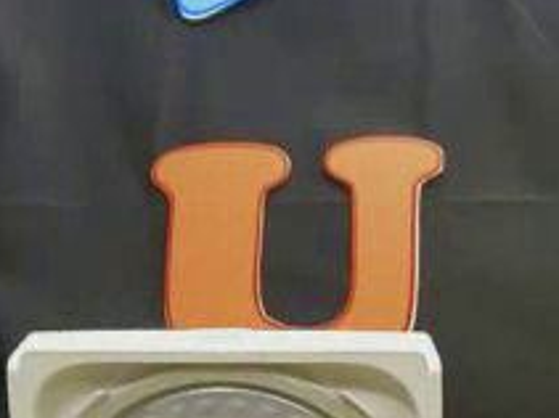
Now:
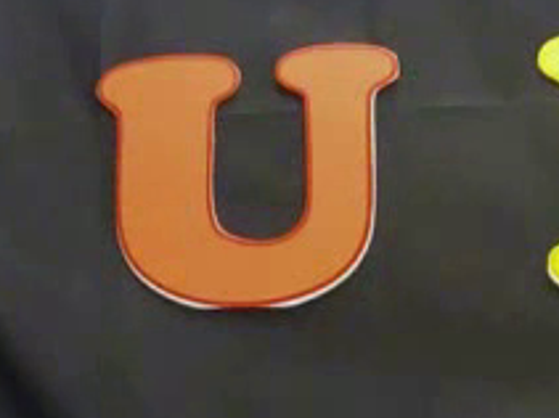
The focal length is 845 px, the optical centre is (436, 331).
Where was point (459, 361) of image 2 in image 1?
out of view
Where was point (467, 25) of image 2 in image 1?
[510, 118]
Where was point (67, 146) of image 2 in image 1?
[120, 226]
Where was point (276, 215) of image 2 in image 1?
[320, 303]
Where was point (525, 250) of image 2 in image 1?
out of view
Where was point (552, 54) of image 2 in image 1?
out of view
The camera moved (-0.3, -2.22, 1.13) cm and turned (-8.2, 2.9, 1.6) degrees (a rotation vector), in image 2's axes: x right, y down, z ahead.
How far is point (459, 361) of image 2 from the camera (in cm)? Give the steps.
In image 1: out of view, so can't triangulate
Estimated depth ≈ 82.1 cm
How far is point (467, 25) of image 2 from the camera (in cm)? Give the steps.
In image 1: (510, 118)
Lens distortion: too large to triangulate
Estimated depth ≈ 80.8 cm
